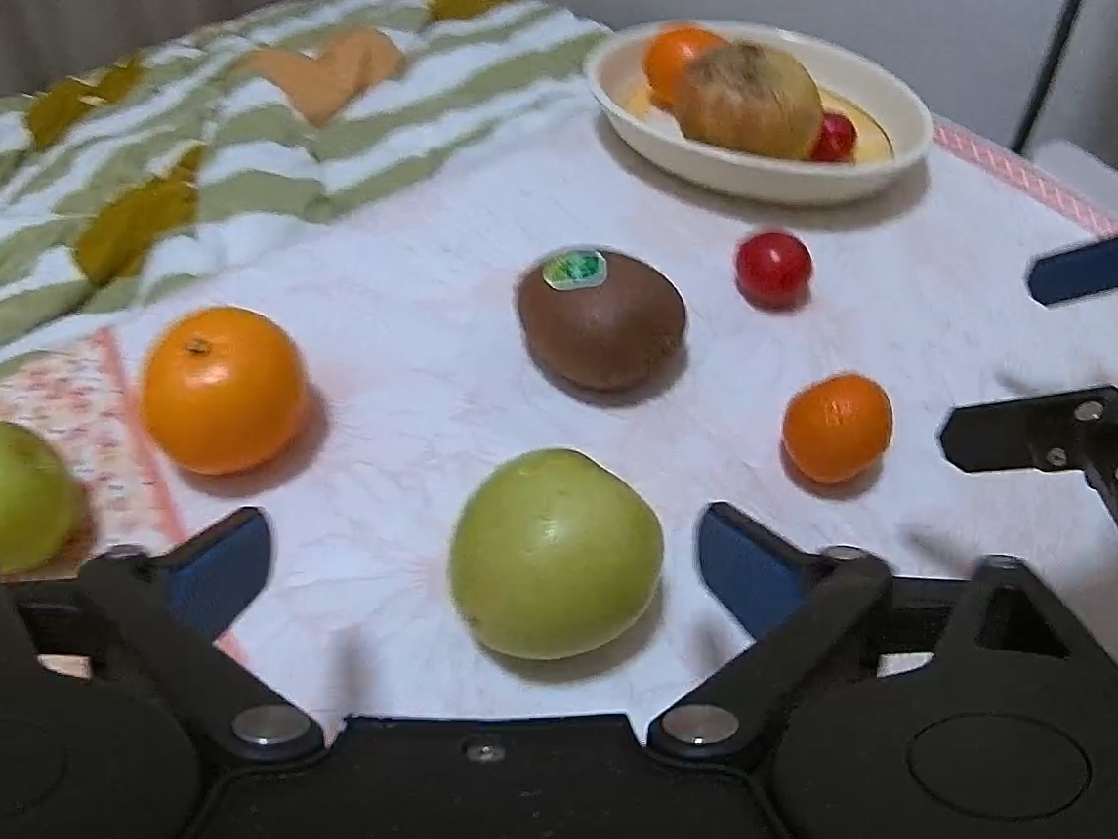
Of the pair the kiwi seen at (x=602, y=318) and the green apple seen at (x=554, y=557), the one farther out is the kiwi.
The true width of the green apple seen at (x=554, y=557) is 52 millimetres.
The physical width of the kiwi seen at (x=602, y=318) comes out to 58 millimetres.
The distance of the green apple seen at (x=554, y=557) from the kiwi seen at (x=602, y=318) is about 96 millimetres.
